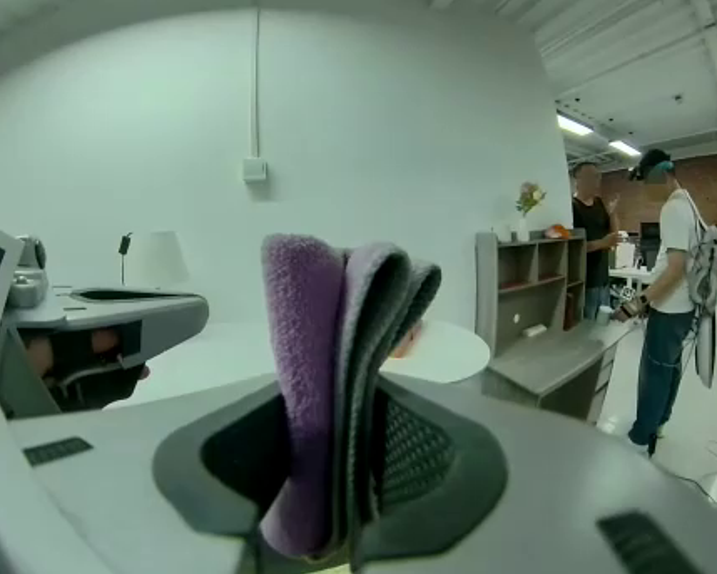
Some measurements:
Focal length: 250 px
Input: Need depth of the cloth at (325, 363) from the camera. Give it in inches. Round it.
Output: ~3 inches
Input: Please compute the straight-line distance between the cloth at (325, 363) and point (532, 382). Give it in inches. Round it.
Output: ~48 inches
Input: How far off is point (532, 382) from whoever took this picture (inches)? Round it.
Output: ~38 inches
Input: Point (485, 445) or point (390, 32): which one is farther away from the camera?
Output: point (390, 32)
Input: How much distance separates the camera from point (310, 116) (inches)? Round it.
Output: ~34 inches
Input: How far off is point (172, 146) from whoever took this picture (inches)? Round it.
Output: ~29 inches
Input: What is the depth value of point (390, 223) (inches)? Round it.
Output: ~42 inches
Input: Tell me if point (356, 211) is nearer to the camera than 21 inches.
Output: no
